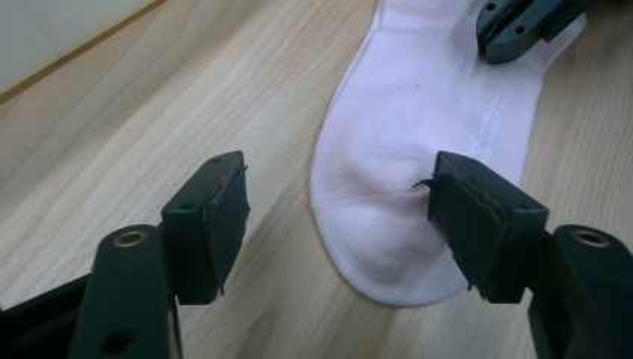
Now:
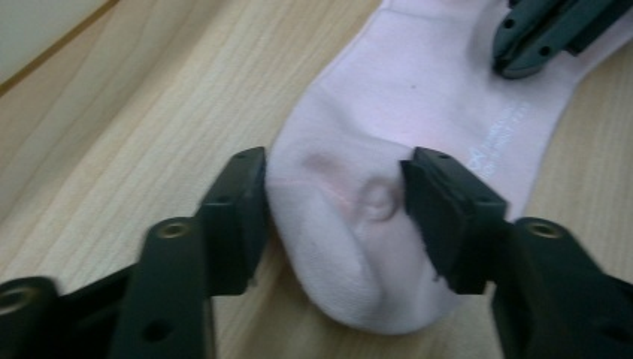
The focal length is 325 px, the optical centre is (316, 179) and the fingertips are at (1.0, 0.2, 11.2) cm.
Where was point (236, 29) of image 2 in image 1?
[264, 31]
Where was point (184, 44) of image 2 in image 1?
[218, 39]
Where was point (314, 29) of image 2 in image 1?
[330, 37]
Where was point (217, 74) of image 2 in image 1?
[246, 65]
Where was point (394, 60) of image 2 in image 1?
[398, 67]
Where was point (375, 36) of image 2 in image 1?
[375, 52]
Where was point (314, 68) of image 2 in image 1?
[328, 68]
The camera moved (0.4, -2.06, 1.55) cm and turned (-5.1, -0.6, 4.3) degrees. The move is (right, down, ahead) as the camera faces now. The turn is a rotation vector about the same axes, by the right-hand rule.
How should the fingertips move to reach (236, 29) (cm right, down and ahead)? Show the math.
In image 1: (264, 31)
Lens distortion: small
Corrected for the turn = (264, 31) rotated by (5.1, 0.6, -4.3) degrees = (253, -1)
Disparity in y = -1 - 29 = -30 px
Pixels from centre = -1 - 179 = -180 px
Depth = (focal length * move down - pixels from centre * move ahead) / disparity = (325 * (-2.06) - (-180) * 1.55) / (-30) = (-669.5 - (-279)) / (-30) = -390.5 / (-30) = 13.0 cm
Right of the camera = (x - centre x) * depth / focal length = (236 - 316) * 13.0 / 325 = -3.2 cm
Down from the camera = (y - centre y) * depth / focal length = (29 - 179) * 13.0 / 325 = -6.0 cm
From the fingertips = (right, down, depth) - fingertips = (-3.2, -6.0, 13.0) - (1.0, 0.2, 11.2) = (-4.2, -6.2, 1.8) cm
Between the fingers? no
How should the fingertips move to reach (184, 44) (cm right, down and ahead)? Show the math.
In image 1: (218, 39)
Lens distortion: small
Corrected for the turn = (218, 39) rotated by (5.1, 0.6, -4.3) degrees = (206, 12)
Disparity in y = 12 - 44 = -32 px
Pixels from centre = 12 - 179 = -167 px
Depth = (focal length * move down - pixels from centre * move ahead) / disparity = (325 * (-2.06) - (-167) * 1.55) / (-32) = (-669.5 - (-258.85)) / (-32) = -410.65 / (-32) = 12.8 cm
Right of the camera = (x - centre x) * depth / focal length = (184 - 316) * 12.8 / 325 = -5.2 cm
Down from the camera = (y - centre y) * depth / focal length = (44 - 179) * 12.8 / 325 = -5.3 cm
From the fingertips = (right, down, depth) - fingertips = (-5.2, -5.3, 12.8) - (1.0, 0.2, 11.2) = (-6.2, -5.5, 1.6) cm
Between the fingers? no
